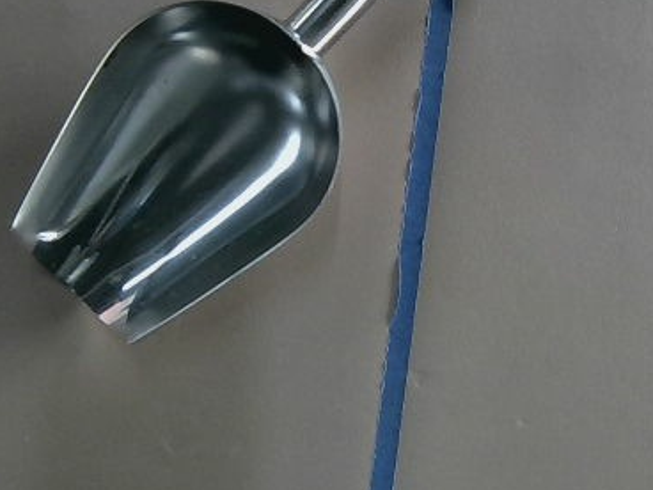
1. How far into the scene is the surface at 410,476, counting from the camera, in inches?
roughly 14.3 in
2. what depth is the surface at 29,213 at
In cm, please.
roughly 33.6 cm
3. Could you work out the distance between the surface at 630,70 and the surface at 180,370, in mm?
roughly 231 mm
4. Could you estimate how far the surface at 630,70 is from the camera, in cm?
roughly 33.4 cm
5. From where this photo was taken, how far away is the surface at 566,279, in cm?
roughly 34.8 cm
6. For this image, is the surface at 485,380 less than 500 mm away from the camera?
yes
